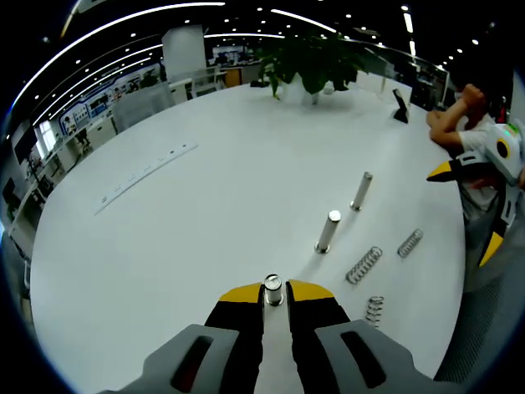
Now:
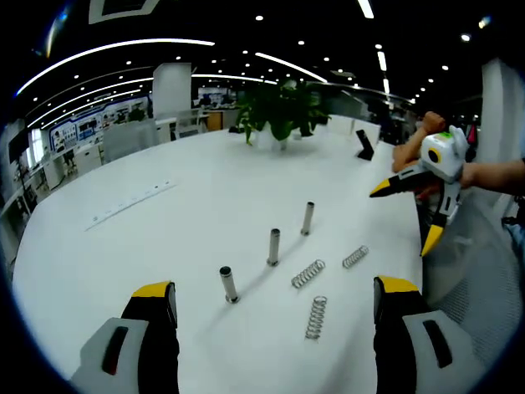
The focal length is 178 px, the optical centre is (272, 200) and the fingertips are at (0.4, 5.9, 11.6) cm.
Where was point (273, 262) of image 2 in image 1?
[323, 248]
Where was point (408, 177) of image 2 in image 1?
[469, 164]
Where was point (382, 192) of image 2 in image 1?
[442, 177]
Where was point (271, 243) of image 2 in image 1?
[325, 228]
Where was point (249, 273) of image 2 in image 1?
[297, 263]
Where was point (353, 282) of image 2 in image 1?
[409, 275]
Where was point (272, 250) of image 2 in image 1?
[325, 236]
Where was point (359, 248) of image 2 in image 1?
[413, 233]
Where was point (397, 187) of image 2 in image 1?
[457, 174]
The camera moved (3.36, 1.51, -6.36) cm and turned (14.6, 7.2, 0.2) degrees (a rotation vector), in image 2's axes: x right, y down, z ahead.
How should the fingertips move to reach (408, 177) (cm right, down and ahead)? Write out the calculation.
Same point in image 1: (469, 164)
Lens distortion: too large to triangulate
Estimated depth ≈ 22.8 cm
Right of the camera ≈ 22.4 cm
Down from the camera ≈ -3.8 cm
From the fingertips = (right, down, depth) - fingertips = (22.4, -3.8, 22.8) - (0.4, 5.9, 11.6) = (22.0, -9.7, 11.2) cm
Between the fingers? no
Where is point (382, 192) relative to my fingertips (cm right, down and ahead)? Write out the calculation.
Same point in image 1: (442, 177)
Lens distortion: too large to triangulate
Estimated depth ≈ 26.5 cm
Right of the camera ≈ 19.0 cm
Down from the camera ≈ -1.4 cm
From the fingertips = (right, down, depth) - fingertips = (19.0, -1.4, 26.5) - (0.4, 5.9, 11.6) = (18.6, -7.3, 14.9) cm
Between the fingers? no
